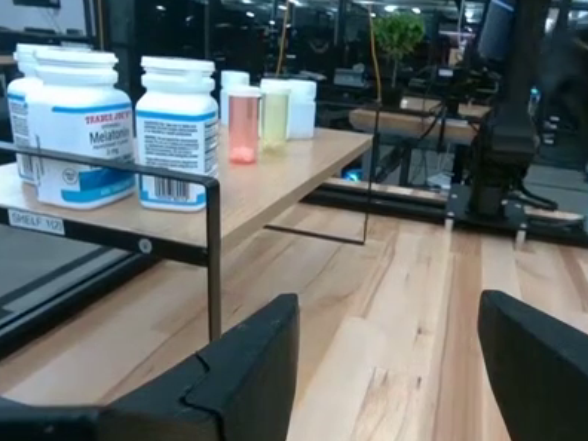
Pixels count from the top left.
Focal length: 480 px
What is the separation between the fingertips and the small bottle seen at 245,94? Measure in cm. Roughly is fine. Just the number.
32
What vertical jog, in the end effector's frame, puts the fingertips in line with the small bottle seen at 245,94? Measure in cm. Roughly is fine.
up: 3
